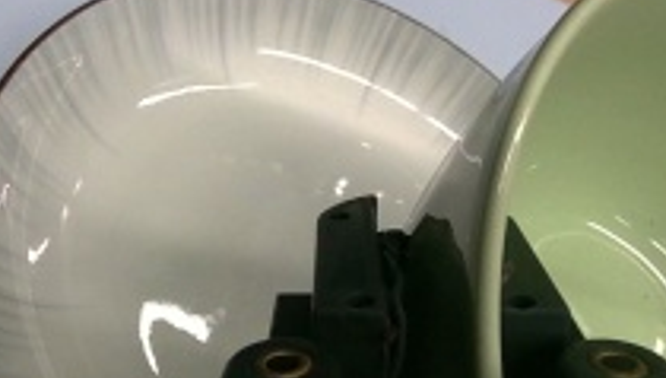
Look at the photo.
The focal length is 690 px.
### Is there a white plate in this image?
yep

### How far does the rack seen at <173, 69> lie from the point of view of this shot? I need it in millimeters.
I can't spot any rack.

